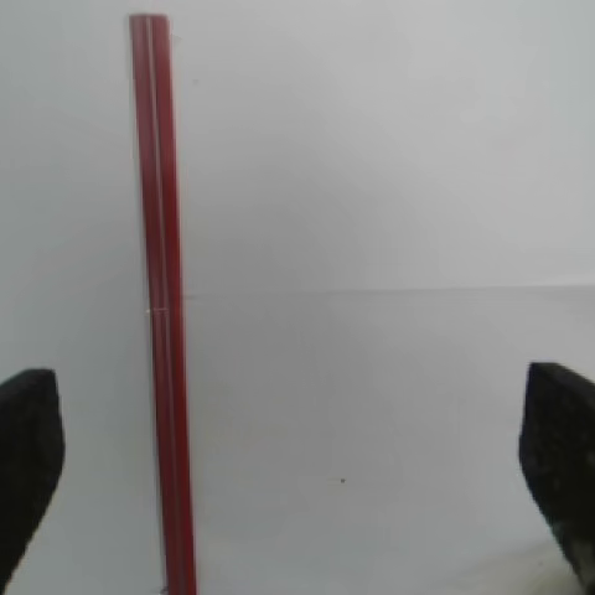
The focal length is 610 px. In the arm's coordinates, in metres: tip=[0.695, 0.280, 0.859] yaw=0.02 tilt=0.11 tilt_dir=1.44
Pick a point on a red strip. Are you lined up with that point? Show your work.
Red strip: pixel (166, 311)
Going straight down, the gripper lands at: (285, 283)
Offset right in the image ≈ -0.041 m
Offset up in the image ≈ -0.009 m
Image right, in the arm's axes = (cos(yaw), sin(yaw)) = (cos(0.02), sin(0.02)) = (1.000, 0.020)
Image up, in the arm's axes = (-sin(yaw), cos(yaw)) = (-0.020, 1.000)
Move = offset right · image right + offset up · image up = -0.041 · (1.000, 0.020) + (-0.009) · (-0.020, 1.000) = (-0.041, -0.010) m
New position = tip + move = (0.695, 0.280) + (-0.041, -0.010) = (0.654, 0.270) m
Distance to move = √((-0.041)² + (-0.010)²) = 0.042 m
Lined up (within 0.02 m)? 0.042 ≥ 0.02, so no
